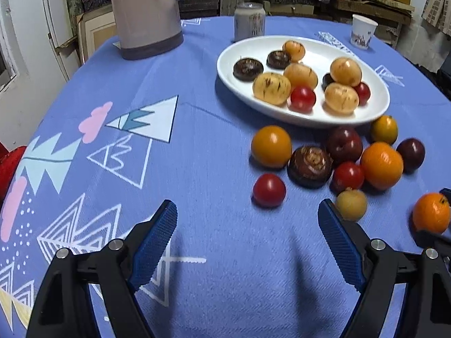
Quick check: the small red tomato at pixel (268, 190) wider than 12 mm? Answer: Yes.
